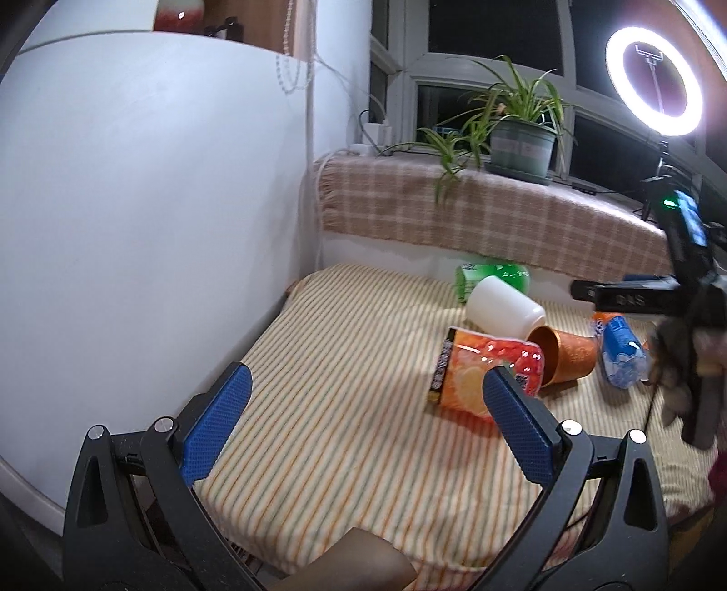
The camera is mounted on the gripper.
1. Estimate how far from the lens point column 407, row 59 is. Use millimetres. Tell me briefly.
In this image, the depth of point column 407, row 59 is roughly 871 millimetres.
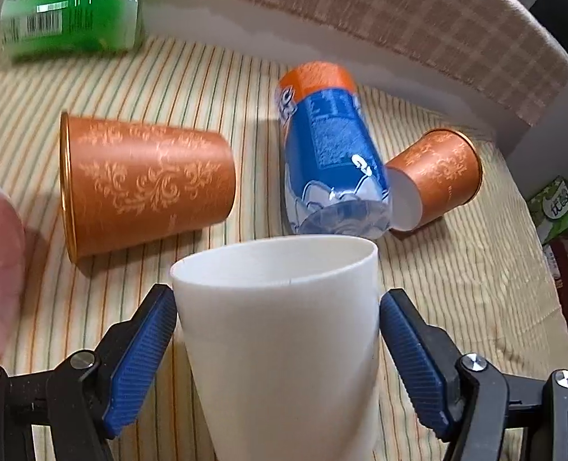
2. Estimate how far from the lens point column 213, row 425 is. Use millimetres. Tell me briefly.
In this image, the depth of point column 213, row 425 is roughly 113 millimetres.
